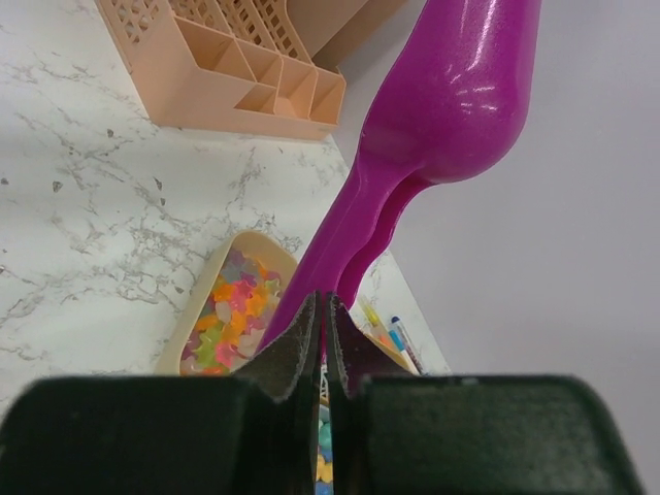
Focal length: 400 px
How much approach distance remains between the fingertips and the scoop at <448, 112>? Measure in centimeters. 3.9 centimeters
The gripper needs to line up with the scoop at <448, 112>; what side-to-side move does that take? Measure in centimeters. 4.2 centimeters right
